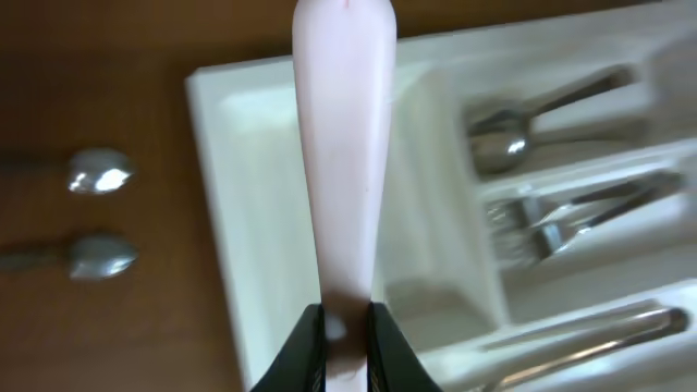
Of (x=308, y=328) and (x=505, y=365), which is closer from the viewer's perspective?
(x=308, y=328)

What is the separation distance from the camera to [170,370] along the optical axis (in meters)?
0.263

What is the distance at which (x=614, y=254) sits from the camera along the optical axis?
1.000 ft

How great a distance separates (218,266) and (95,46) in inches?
8.14

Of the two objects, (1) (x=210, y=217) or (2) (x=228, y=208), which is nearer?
(2) (x=228, y=208)

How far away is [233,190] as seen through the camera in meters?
0.238

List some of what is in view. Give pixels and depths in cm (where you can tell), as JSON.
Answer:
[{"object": "tray", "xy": [252, 230]}, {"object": "pale utensil", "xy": [343, 163], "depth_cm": 8.0}]

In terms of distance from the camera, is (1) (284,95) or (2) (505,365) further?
(2) (505,365)

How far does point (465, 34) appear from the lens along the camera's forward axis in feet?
0.857

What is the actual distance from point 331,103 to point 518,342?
0.941 ft

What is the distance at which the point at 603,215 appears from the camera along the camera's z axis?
30.7cm

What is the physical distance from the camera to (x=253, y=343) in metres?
0.226

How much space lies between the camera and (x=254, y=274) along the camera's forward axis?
0.762 ft

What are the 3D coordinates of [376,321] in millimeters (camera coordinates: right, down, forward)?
(6, 28, 80)

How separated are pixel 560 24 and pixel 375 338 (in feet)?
0.994

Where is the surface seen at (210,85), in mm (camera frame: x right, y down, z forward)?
(-95, -76, 240)

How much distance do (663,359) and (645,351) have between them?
0.017 metres

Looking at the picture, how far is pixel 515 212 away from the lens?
0.294 metres
